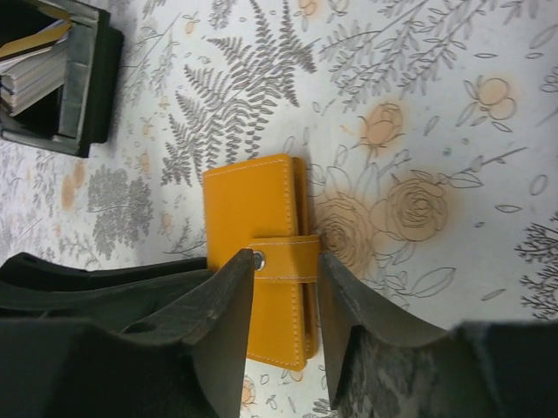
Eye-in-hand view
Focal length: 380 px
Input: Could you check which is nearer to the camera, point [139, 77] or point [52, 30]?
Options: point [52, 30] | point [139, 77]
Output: point [139, 77]
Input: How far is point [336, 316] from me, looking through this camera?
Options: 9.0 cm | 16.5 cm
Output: 9.0 cm
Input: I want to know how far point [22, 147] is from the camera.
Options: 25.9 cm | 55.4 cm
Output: 55.4 cm
